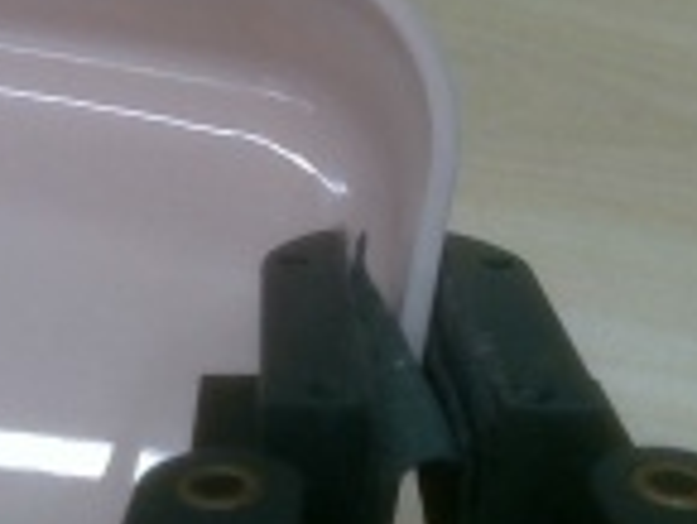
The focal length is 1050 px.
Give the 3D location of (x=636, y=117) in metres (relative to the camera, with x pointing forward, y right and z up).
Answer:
(0.226, 0.061, 0.031)

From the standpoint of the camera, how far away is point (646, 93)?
22.7cm

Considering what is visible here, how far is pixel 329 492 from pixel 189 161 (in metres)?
0.09

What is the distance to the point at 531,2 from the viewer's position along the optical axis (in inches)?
9.17

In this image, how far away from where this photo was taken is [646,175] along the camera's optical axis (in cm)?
22.2

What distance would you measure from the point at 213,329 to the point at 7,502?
38 mm

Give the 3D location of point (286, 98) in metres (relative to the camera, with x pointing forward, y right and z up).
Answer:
(0.151, -0.009, 0.024)

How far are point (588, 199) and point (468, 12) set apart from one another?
0.162ft

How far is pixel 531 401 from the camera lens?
7.5cm

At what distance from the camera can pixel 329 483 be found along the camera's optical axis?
0.246 ft

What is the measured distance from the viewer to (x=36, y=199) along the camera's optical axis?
159 mm

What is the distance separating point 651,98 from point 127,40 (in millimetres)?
123

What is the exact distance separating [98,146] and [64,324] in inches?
1.09

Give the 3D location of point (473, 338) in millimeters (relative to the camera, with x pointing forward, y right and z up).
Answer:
(85, 10, -6)

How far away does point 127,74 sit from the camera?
6.17 inches

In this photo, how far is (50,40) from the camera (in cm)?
15.7

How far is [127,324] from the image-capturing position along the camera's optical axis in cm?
15.4
